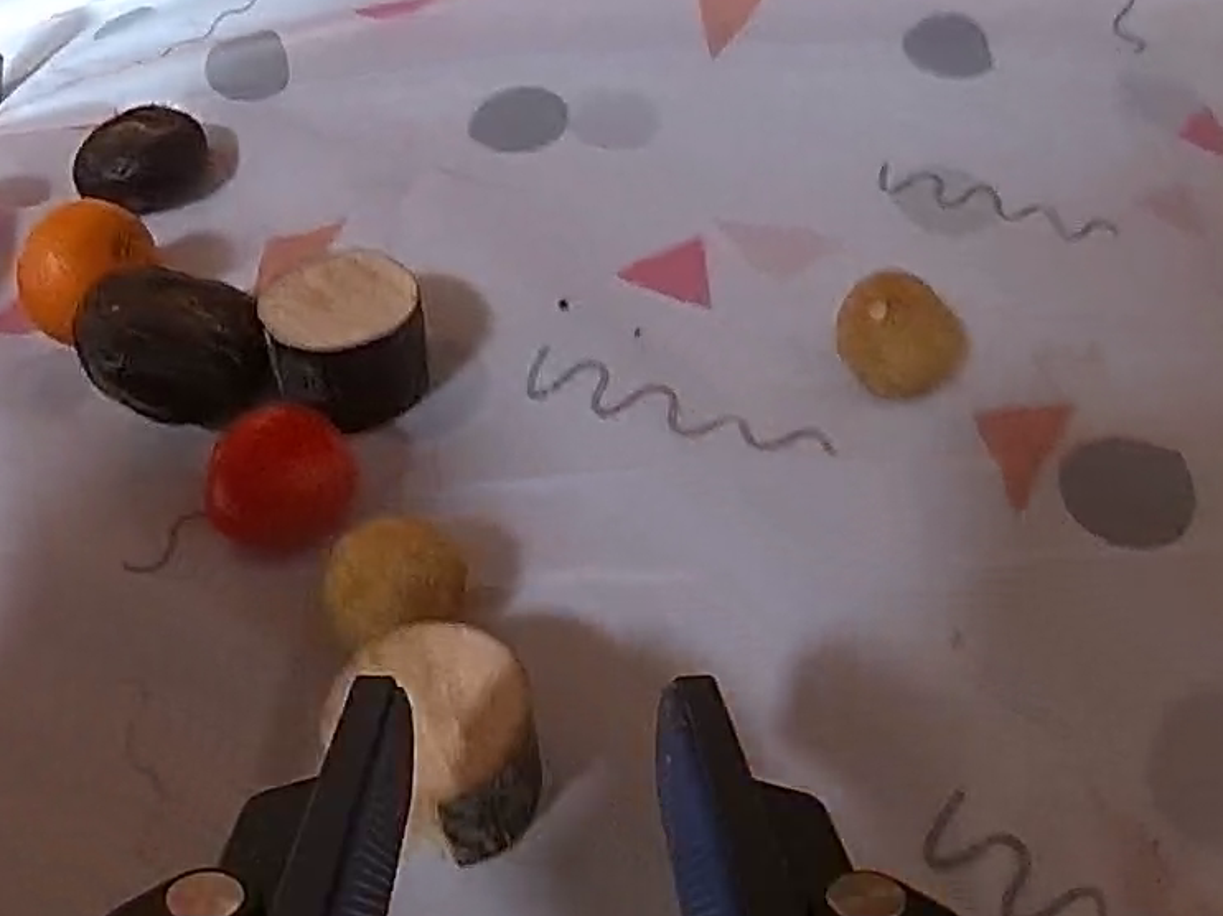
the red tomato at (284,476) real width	29 mm.
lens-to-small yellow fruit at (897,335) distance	199 mm.
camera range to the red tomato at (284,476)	192 mm.
